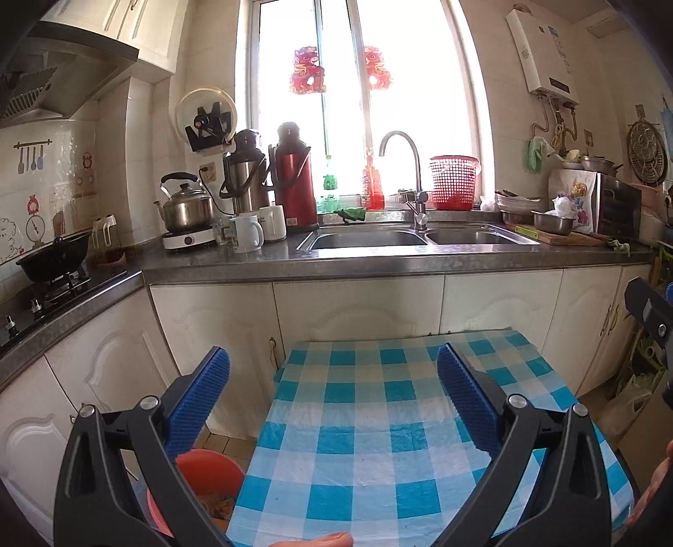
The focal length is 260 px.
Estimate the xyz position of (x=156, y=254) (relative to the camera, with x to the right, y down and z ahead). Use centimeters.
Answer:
(-64.7, -7.6, 78.8)

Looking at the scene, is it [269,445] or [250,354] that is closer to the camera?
[269,445]

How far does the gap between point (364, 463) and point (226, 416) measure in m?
0.712

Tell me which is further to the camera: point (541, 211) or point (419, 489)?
point (541, 211)

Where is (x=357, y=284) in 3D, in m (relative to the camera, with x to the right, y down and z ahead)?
(0.056, 0.020, 0.579)

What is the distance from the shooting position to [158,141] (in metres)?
0.852

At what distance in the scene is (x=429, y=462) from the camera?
277 mm

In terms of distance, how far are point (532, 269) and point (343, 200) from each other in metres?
0.792

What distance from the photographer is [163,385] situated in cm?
65.4

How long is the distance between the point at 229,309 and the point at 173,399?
602 millimetres

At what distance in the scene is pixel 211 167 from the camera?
3.309ft

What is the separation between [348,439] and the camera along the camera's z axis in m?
0.340

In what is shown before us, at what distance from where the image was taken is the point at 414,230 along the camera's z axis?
2.967 feet

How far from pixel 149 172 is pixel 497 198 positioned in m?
1.545

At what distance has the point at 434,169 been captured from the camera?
923mm

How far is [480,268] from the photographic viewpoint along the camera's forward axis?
0.520 m

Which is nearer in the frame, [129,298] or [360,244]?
[129,298]
